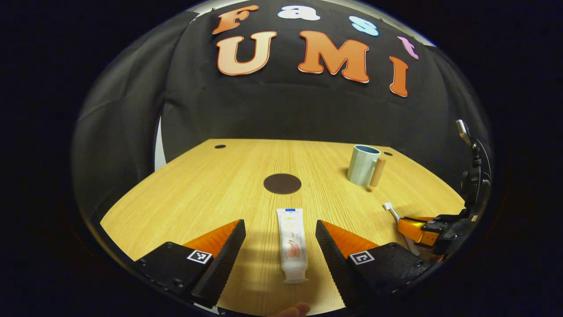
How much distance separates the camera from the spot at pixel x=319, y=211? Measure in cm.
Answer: About 26.3 centimetres.
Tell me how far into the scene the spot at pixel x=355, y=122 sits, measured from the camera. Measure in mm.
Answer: About 632 millimetres.
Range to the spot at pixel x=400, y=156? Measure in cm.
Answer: About 56.4 centimetres.
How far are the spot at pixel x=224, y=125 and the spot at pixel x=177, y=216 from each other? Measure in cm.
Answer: About 57.7 centimetres.
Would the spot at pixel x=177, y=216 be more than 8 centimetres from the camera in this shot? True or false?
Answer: True.
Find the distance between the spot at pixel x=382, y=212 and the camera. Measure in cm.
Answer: About 23.8 centimetres.
